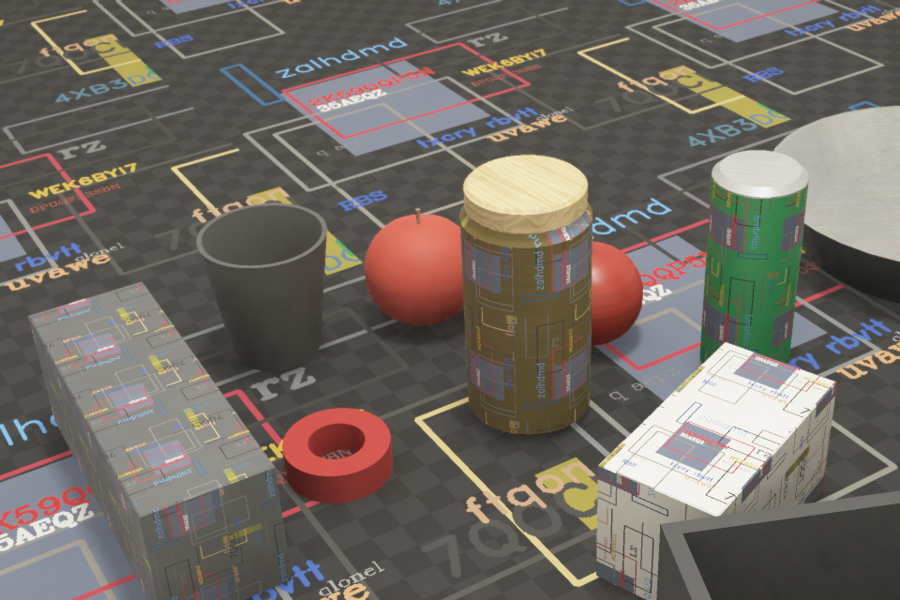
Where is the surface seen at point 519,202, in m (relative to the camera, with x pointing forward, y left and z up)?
(0.705, -0.036, 0.050)

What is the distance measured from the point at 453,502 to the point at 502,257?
0.136 m

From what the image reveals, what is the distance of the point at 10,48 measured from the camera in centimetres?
132.6

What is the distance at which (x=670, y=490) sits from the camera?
62.5cm

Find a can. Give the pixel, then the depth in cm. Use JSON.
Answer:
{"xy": [753, 253], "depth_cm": 75.6}

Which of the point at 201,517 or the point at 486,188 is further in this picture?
the point at 486,188

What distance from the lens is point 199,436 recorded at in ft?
2.202

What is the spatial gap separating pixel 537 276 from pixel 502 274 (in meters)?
0.019

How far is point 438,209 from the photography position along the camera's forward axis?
1.012 m

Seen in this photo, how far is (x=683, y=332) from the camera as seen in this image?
2.826 ft

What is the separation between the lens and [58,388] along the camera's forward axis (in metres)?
0.748

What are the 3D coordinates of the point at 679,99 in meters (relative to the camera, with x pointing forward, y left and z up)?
(1.156, -0.195, 0.170)

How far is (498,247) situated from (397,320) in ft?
0.560

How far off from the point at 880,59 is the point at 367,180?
487 millimetres

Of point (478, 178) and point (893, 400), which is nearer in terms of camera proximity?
point (478, 178)

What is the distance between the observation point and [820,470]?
0.715 meters

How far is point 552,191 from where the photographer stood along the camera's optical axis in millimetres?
714
